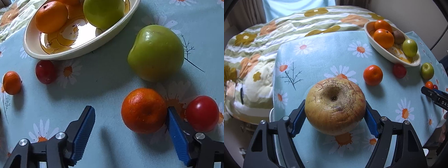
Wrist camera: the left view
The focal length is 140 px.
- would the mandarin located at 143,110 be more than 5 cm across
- no
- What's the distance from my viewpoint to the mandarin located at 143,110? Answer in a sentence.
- The estimated depth of the mandarin located at 143,110 from the camera is 9.9 cm.
